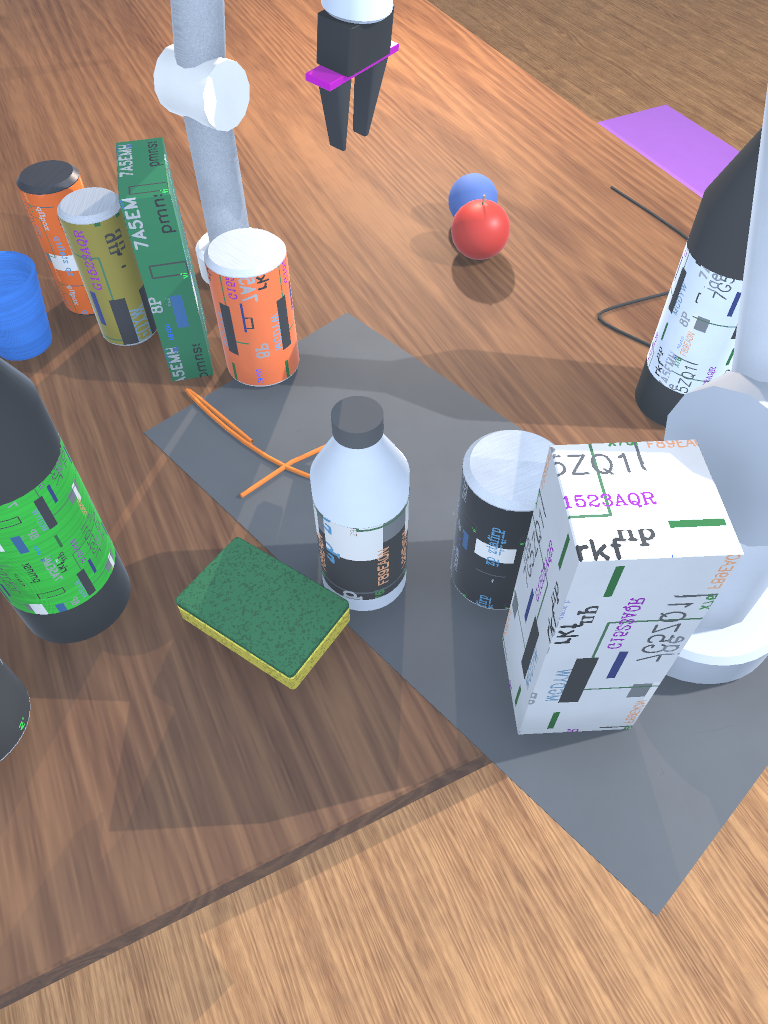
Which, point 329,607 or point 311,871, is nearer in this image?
point 329,607

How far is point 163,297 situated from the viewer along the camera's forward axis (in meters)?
0.620

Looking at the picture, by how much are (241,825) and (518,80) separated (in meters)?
1.046

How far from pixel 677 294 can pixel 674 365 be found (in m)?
0.058

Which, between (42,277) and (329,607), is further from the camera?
(42,277)

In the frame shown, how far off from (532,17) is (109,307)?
3.090 meters

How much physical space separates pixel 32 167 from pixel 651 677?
65.0 cm

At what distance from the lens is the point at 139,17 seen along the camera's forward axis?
1.217 metres

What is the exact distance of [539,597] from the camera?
0.407 meters

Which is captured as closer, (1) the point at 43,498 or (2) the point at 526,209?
(1) the point at 43,498

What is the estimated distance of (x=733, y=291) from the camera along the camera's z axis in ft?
1.768

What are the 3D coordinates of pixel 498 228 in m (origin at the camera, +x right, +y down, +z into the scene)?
(0.116, -0.286, 0.764)

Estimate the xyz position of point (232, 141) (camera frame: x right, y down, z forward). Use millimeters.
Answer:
(-136, -332, 678)

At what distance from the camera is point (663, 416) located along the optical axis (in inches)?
25.41

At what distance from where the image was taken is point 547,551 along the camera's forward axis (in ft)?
1.261

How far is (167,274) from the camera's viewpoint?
0.605m

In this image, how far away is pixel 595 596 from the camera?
35.2cm
